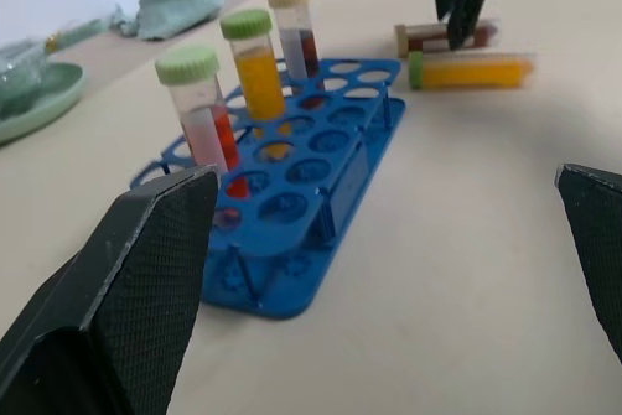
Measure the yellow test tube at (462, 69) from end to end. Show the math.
True size: about 11.1 cm
Edge pixels: (409, 69), (532, 69)
Size in the image = 532 - 409 = 123 px
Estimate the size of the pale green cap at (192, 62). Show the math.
True size: about 3.3 cm
Edge pixels: (156, 72), (216, 57)
Size in the image = sqrt((216 - 156)^2 + (72 - 57)^2) = 62 px
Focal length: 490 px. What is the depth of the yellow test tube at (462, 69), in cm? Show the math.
Depth = focal length * true size / size in the image = 490 * 11.1 / 123 = 44.2 cm
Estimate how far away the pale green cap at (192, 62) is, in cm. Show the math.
Depth = focal length * true size / size in the image = 490 * 3.3 / 62 = 26.1 cm
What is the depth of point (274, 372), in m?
0.226
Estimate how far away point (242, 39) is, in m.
0.322
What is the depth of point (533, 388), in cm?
20.2
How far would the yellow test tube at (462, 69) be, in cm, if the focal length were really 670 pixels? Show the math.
Depth = focal length * true size / size in the image = 670 * 11.1 / 123 = 60.5 cm
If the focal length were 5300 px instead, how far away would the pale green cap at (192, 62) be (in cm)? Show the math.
Depth = focal length * true size / size in the image = 5300 * 3.3 / 62 = 282.1 cm
